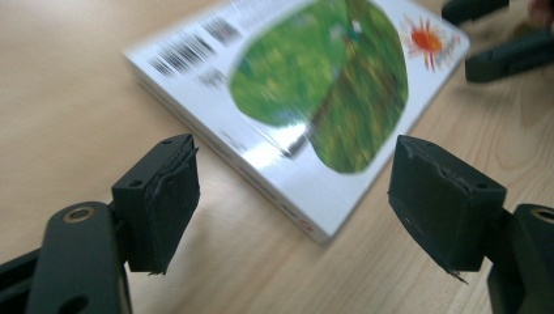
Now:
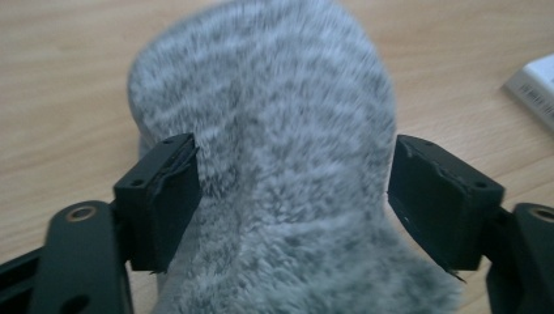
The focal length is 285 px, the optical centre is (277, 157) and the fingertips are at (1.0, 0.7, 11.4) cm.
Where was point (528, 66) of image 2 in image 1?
[127, 54]
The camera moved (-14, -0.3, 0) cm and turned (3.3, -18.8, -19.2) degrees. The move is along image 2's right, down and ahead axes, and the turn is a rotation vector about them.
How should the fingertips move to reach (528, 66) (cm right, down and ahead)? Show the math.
Match in image 1: (127, 54)
Lens distortion: small
With the camera's turn undone = (127, 54) rotated by (-3.3, 18.8, 19.2) degrees = (266, 56)
Disparity in x = 266 - 528 = -262 px
Pixels from centre = 266 - 277 = -11 px
Depth = (focal length × move right - pixels from centre × move ahead) / disparity = (285 × (-14) - (-11) × 0) / (-262) = (-3990 - 0) / (-262) = -3990 / (-262) = 15.2 cm
Right of the camera ≈ 13.6 cm
Down from the camera ≈ -4.9 cm
From the fingertips = (right, down, depth) - fingertips = (13.6, -4.9, 15.2) - (1.0, 0.7, 11.4) = (12.6, -5.6, 3.8) cm
Between the fingers? no
